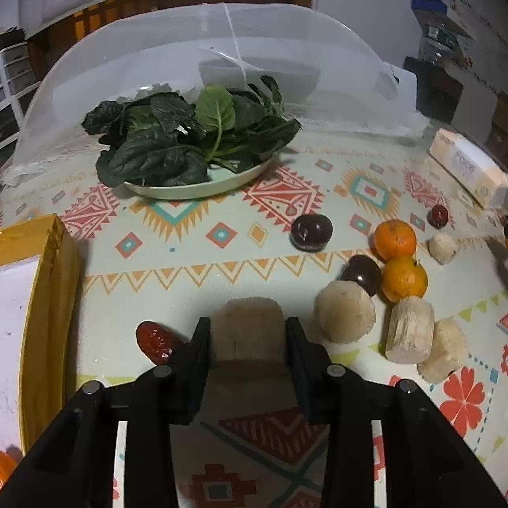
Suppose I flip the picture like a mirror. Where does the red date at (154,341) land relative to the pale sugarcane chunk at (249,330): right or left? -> right
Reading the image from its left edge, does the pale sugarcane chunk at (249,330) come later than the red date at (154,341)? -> yes
